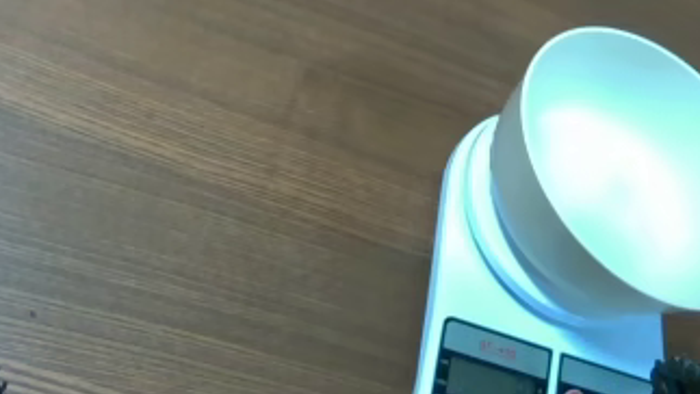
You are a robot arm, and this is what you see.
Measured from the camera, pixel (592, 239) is 0.419 meters away.
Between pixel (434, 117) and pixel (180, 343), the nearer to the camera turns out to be pixel (180, 343).
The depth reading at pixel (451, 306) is 0.386 meters.
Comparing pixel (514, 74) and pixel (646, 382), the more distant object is pixel (514, 74).
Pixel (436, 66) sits 0.486 meters from the camera.
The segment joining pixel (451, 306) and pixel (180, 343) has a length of 0.143 meters.
